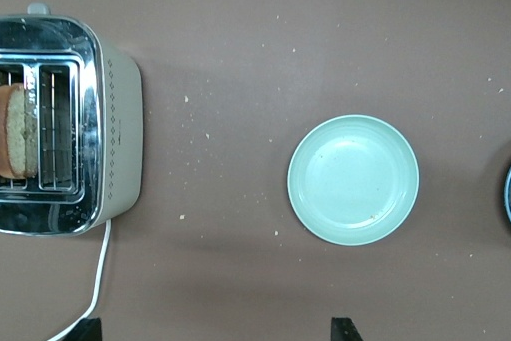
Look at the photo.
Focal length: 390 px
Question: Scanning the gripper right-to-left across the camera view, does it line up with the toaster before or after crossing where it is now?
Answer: after

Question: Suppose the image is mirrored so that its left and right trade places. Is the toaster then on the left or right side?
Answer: right

